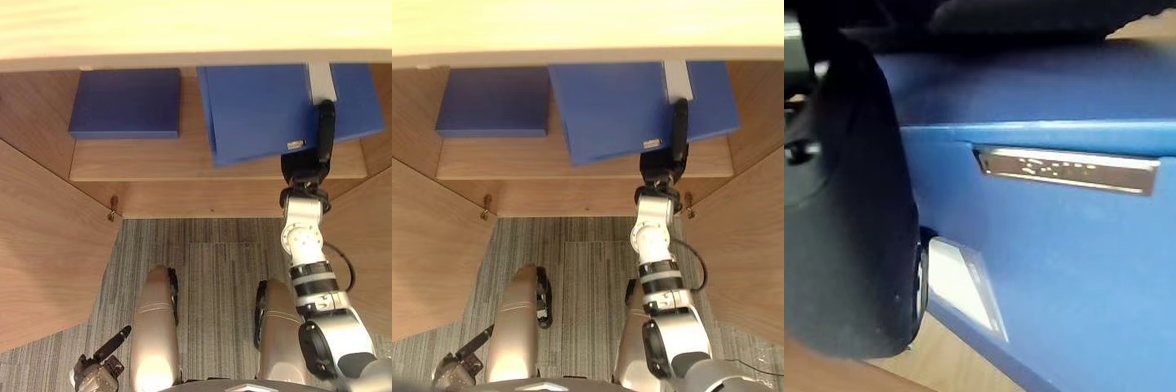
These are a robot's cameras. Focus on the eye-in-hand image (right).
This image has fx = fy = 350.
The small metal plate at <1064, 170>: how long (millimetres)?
approximately 32 mm
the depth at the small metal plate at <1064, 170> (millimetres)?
approximately 64 mm
